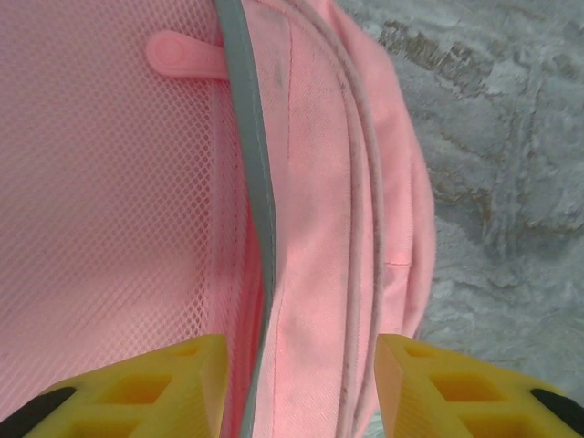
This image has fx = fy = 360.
Compared with the spot at pixel (341,245), is the spot at pixel (514,308) farther from the camera? Return a boolean. -> true
Compared with the spot at pixel (111,382), is the spot at pixel (339,317) farther from the camera? Return a boolean. -> true
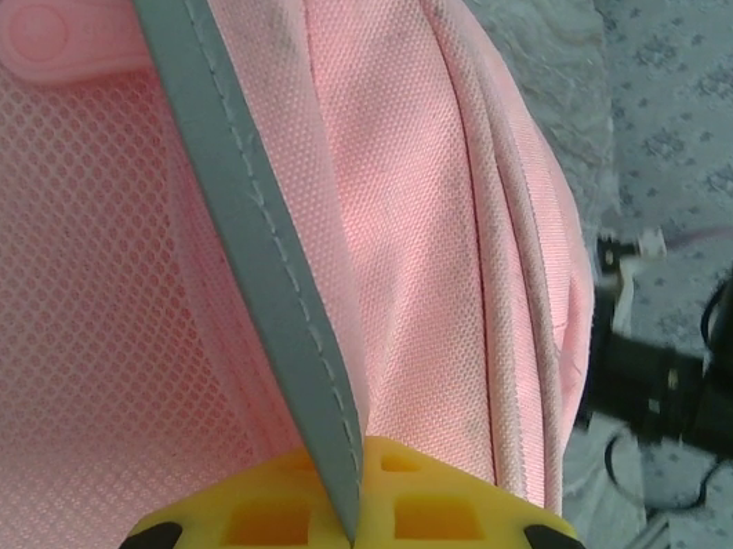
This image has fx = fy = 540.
Compared with the spot at pixel (499,311), is the spot at pixel (697,364) farther from the camera? Return a boolean. -> true
Compared with the spot at pixel (21,315), is the spot at pixel (637,290) farther from the camera? Return a boolean. -> true
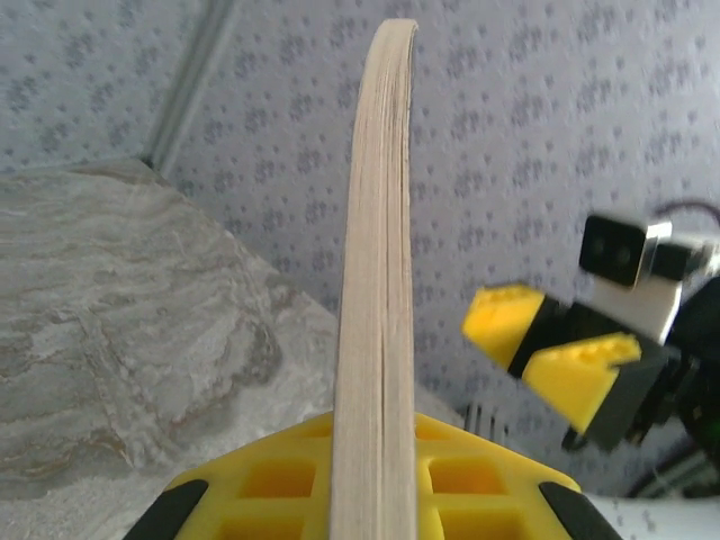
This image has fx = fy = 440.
Compared with the spot at pixel (537,230), is the spot at pixel (379,246) farther from the camera? Return a boolean. -> false
Compared with the spot at pixel (362,255), is the spot at pixel (33,447) farther from the camera? Return a boolean. -> true
